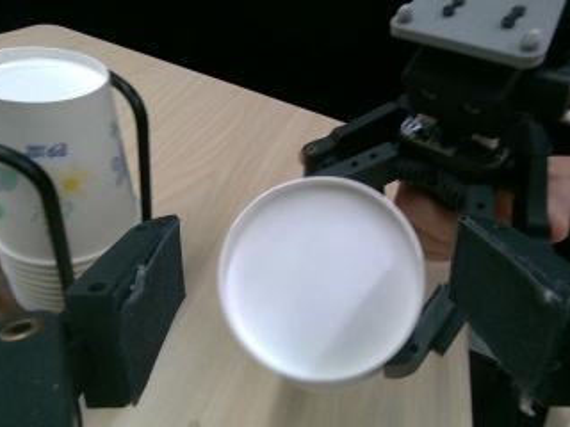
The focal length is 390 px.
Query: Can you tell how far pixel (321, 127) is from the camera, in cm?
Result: Around 47.9 centimetres.
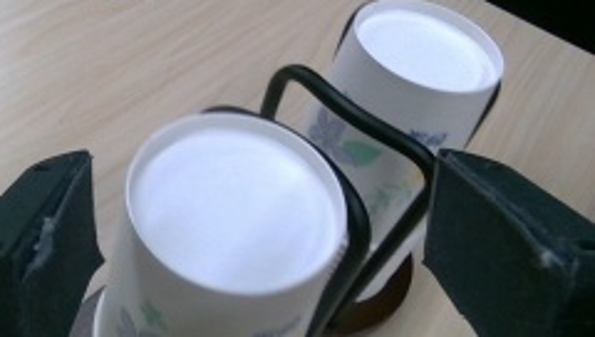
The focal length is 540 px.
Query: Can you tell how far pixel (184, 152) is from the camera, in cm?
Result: Around 13.9 centimetres.
